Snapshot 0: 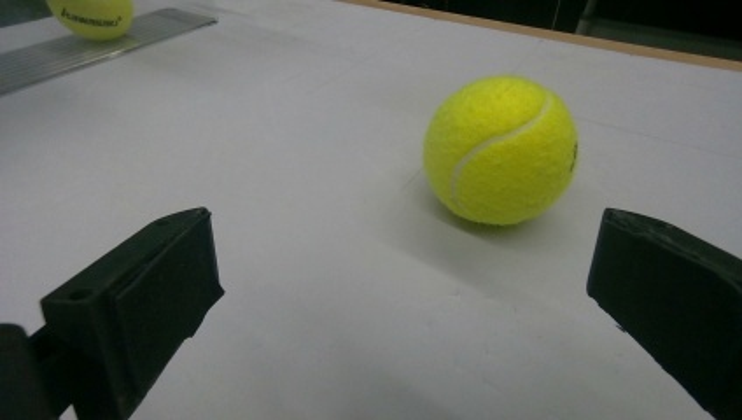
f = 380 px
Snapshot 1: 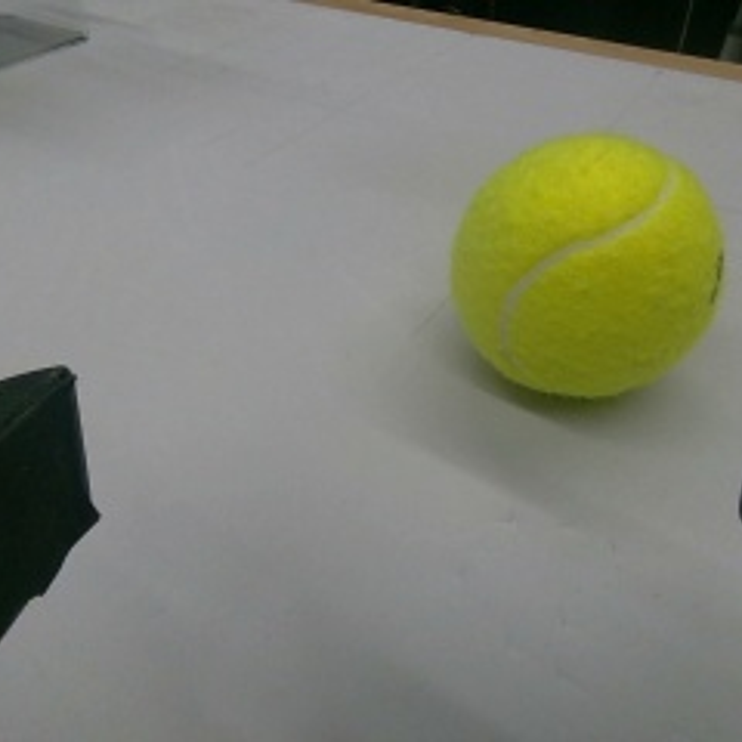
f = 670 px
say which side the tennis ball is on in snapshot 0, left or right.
right
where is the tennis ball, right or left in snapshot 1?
right
